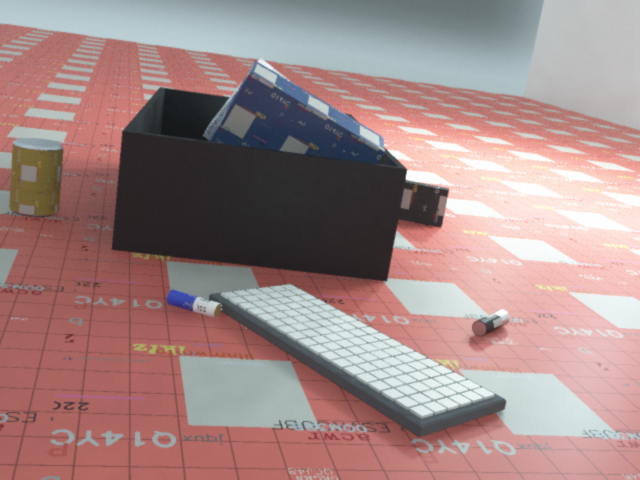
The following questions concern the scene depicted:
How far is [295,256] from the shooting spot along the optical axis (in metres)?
1.196

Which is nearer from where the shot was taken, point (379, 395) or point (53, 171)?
point (379, 395)

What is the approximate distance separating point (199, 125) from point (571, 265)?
79.1cm

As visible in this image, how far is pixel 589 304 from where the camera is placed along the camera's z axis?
1266mm

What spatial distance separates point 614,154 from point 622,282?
6.853 ft

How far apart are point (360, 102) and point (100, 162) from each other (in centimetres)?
227.4

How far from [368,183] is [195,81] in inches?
101.96

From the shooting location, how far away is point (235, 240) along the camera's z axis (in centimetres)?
118.0

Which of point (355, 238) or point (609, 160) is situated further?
point (609, 160)

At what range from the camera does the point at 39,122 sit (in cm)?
205.6

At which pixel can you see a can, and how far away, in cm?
(36, 177), 124.3 cm

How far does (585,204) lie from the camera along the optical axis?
6.942ft

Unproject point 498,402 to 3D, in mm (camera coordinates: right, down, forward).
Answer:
(181, 165, 840)

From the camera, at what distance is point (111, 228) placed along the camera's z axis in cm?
126.8

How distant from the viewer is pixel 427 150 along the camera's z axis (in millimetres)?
2633

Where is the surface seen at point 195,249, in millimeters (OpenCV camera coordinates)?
(-178, 14, 1178)

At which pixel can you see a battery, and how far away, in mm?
[194,303], 977 mm

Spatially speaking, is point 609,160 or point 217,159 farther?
point 609,160

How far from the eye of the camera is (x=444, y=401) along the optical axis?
812 millimetres
